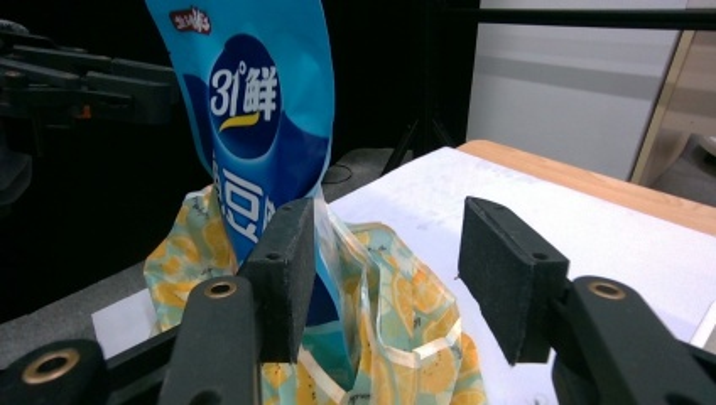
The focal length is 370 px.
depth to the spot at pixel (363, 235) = 36.7 centimeters
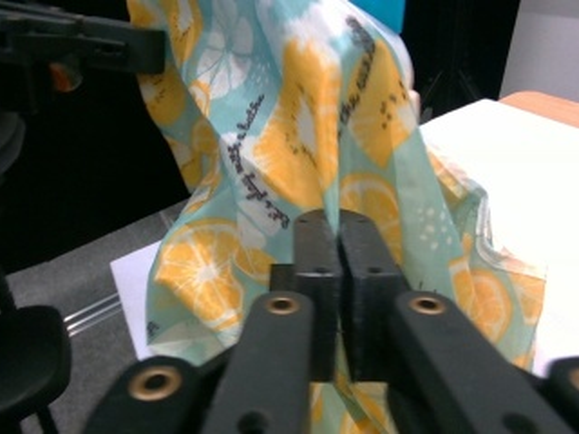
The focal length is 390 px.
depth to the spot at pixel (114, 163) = 121.0 centimeters
